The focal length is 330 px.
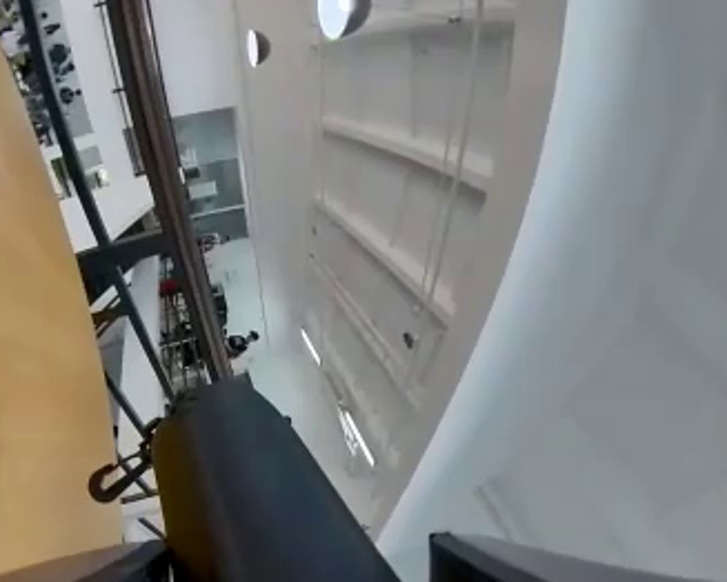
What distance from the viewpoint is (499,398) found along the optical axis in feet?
7.280

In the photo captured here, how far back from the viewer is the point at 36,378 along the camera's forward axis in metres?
0.295

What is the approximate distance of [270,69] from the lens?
470.9 cm

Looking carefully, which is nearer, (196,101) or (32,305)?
(32,305)

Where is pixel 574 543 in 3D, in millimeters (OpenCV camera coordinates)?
(2157, 2204, 2467)

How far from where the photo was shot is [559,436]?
2709 millimetres

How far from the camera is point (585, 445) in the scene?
2472 millimetres

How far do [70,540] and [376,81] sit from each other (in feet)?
16.221

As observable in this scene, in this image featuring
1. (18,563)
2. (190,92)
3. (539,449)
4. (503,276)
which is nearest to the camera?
(18,563)

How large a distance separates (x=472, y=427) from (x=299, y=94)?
16.850 ft

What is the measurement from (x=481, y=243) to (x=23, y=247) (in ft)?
5.131

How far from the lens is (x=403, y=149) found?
401.2cm

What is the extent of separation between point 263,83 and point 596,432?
585.1 centimetres

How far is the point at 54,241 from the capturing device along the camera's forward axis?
1.498ft

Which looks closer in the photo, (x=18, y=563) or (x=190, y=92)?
(x=18, y=563)

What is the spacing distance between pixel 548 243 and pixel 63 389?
1.743 m

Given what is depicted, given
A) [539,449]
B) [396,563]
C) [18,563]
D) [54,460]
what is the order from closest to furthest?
[18,563]
[54,460]
[539,449]
[396,563]

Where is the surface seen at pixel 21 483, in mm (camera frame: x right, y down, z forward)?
(-344, 176, 193)

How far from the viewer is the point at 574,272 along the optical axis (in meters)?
1.748

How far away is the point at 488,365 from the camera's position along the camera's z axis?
6.136 feet

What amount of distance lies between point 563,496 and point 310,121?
5.916 meters

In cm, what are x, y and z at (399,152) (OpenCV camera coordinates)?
(43.9, -163.3, 406.9)

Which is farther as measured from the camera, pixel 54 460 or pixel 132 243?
pixel 132 243
